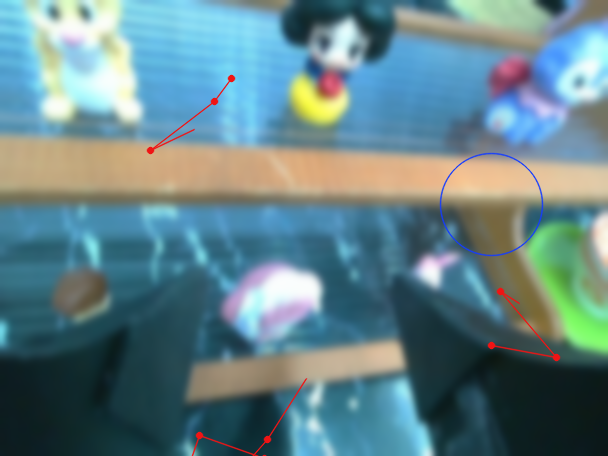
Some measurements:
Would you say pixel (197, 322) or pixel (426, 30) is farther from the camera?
Looks like pixel (426, 30).
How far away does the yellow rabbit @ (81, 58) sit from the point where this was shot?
The yellow rabbit @ (81, 58) sits about 4.3 inches away.
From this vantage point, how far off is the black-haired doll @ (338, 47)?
Roughly 5.0 inches from the viewpoint.
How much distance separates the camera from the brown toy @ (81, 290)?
Estimated at 6.9 inches.
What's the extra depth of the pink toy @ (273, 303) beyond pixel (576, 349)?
It's 4.6 inches farther away.
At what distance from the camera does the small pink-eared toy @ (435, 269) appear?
I'd estimate 9.7 inches.
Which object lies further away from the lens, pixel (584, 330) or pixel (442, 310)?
Pixel (584, 330) is more distant.
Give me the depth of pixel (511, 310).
It's about 12.2 inches away.
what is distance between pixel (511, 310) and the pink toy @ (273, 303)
Around 8.9 inches.
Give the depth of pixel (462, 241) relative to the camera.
It's about 13.8 inches away.
